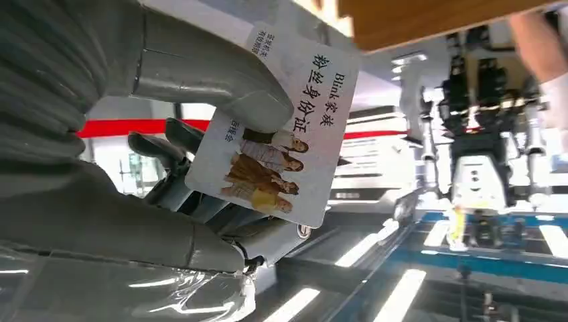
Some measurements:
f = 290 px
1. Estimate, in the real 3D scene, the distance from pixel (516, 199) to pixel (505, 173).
Just about 0.23 metres.
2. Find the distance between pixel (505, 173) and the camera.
Roughly 2.11 metres from the viewpoint.
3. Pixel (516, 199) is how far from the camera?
The depth is 2.15 metres.
